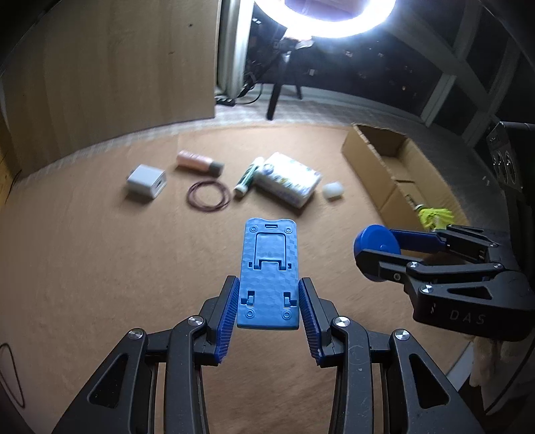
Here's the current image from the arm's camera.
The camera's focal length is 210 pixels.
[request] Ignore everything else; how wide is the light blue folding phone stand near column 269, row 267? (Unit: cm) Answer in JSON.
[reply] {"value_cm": 3.6}
